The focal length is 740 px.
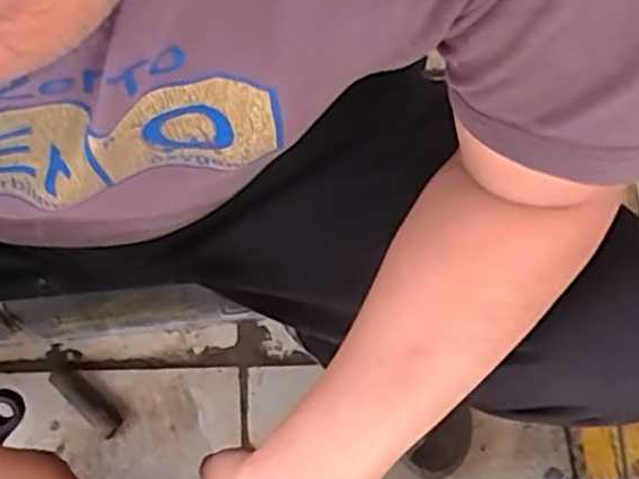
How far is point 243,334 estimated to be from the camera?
36.07 inches

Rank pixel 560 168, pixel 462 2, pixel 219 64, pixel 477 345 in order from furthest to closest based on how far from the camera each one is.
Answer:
pixel 477 345 → pixel 560 168 → pixel 219 64 → pixel 462 2

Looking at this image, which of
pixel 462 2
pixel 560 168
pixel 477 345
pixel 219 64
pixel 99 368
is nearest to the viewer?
pixel 462 2

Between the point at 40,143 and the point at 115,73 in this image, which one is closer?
the point at 115,73

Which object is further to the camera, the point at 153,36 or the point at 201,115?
the point at 201,115

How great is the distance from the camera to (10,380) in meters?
0.845

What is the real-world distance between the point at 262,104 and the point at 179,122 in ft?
0.150

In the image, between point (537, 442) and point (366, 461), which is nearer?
point (366, 461)

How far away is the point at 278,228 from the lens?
0.556 m

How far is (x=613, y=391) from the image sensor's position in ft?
1.542

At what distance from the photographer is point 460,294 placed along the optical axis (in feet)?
1.308

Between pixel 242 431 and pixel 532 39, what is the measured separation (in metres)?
0.714

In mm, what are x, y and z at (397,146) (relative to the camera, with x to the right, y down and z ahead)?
(50, -59, 485)

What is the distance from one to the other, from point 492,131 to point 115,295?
0.486 metres

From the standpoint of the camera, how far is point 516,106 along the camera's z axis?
304mm

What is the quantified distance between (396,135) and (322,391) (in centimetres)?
17.3

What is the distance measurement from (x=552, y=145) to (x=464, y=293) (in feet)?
0.362

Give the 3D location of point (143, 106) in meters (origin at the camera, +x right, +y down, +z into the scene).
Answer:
(-0.072, -0.055, 0.302)

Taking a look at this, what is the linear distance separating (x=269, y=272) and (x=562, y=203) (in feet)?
0.788

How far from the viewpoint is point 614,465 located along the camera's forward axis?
2.551ft

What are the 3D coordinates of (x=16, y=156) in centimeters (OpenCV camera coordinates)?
(-13.8, -3.8, 33.2)

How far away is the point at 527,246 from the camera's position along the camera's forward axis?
39.7cm

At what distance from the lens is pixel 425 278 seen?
16.05 inches
